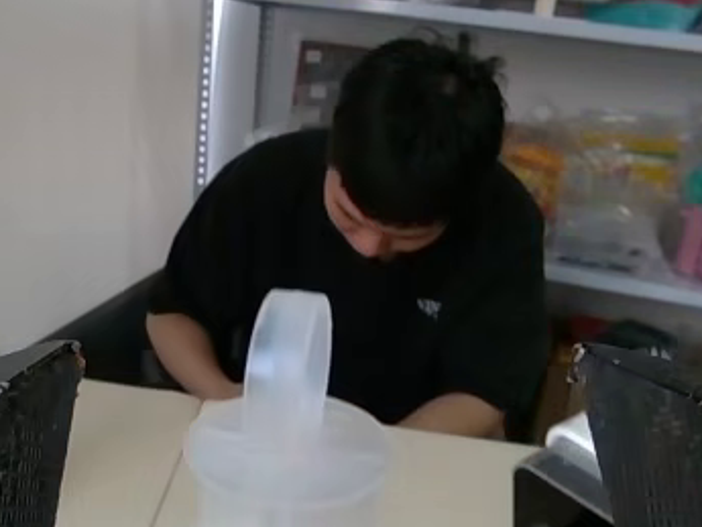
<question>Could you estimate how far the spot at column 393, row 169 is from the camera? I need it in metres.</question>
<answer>0.836 metres</answer>
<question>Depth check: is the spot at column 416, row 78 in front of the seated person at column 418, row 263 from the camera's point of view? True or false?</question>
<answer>True</answer>
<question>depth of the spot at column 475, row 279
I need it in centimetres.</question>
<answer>99.8 centimetres</answer>
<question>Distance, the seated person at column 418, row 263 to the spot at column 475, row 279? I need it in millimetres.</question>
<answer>72 millimetres</answer>
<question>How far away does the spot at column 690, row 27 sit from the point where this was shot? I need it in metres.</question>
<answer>1.531 metres</answer>
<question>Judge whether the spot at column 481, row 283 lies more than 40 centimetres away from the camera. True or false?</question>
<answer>True</answer>
